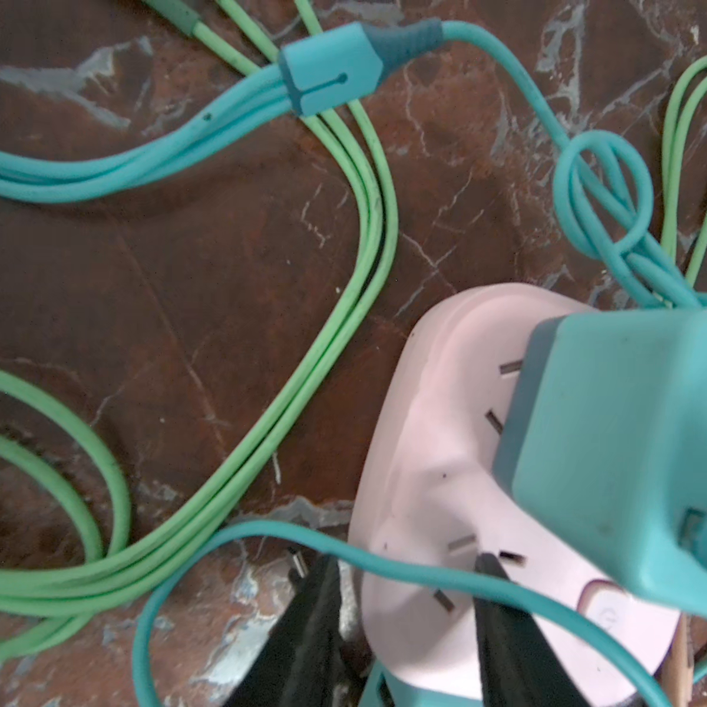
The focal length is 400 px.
required gripper move to reach the teal plug at column 663, row 408: right 3.6 cm, up 5.6 cm, back 1.6 cm
